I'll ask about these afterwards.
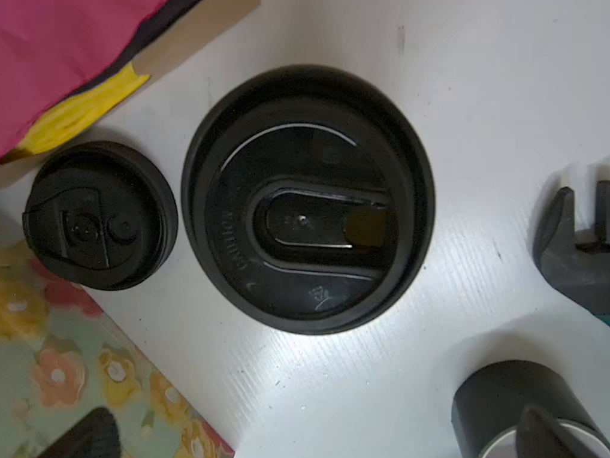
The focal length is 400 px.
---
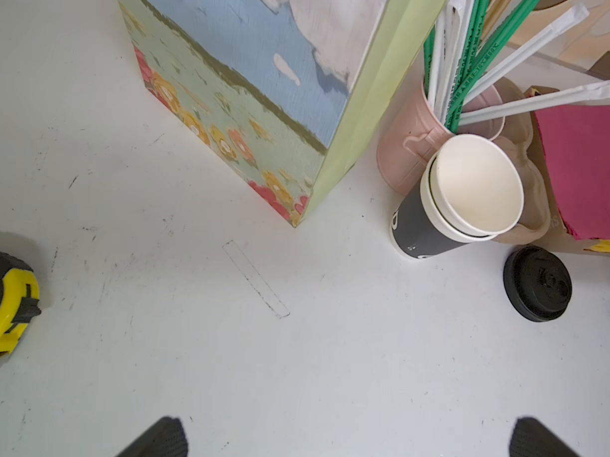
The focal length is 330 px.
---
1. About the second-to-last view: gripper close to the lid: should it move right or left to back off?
Right.
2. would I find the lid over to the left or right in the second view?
Right.
